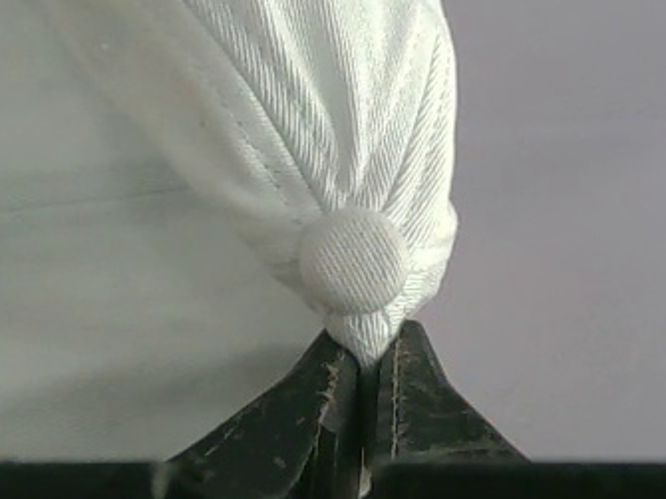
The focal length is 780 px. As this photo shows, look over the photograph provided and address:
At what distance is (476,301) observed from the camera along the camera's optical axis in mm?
898

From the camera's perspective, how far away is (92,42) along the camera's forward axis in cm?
14.9

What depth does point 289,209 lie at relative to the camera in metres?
0.124

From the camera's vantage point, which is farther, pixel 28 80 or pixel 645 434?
pixel 645 434

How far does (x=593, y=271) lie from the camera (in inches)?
32.80

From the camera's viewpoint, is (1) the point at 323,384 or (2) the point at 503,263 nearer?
(1) the point at 323,384

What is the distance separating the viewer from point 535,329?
862mm

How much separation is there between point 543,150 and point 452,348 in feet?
0.831

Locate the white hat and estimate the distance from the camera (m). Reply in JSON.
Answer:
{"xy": [185, 62], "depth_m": 0.130}

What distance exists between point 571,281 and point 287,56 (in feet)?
2.526

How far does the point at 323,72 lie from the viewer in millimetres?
128

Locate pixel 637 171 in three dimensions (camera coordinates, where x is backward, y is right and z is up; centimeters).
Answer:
(-81.5, 32.9, 8.4)

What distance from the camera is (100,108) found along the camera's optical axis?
6.47 inches

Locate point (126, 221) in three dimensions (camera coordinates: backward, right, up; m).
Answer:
(-0.168, -0.043, 0.006)

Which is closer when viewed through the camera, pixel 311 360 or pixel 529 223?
pixel 311 360

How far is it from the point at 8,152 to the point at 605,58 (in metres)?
0.785

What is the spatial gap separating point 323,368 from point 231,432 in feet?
0.079

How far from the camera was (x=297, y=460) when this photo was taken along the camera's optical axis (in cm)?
8.0
